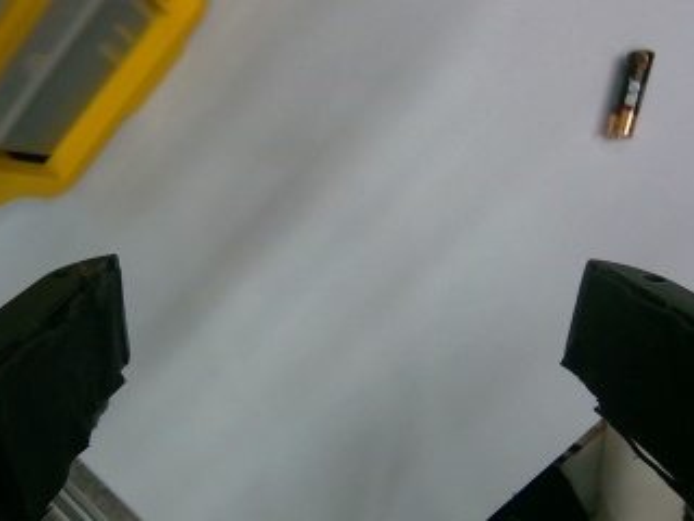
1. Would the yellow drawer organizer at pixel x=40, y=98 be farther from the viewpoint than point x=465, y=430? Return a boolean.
false
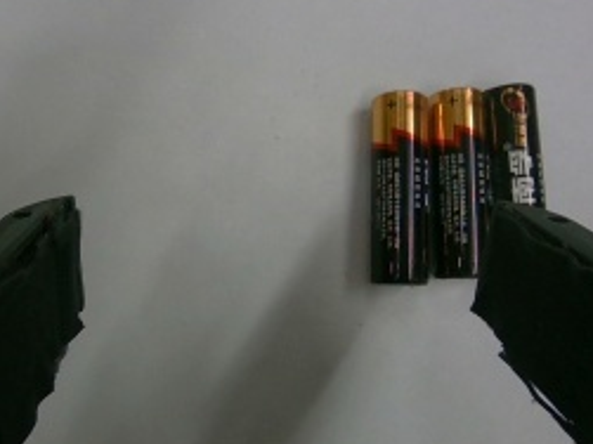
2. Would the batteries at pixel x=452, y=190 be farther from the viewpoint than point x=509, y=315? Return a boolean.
true
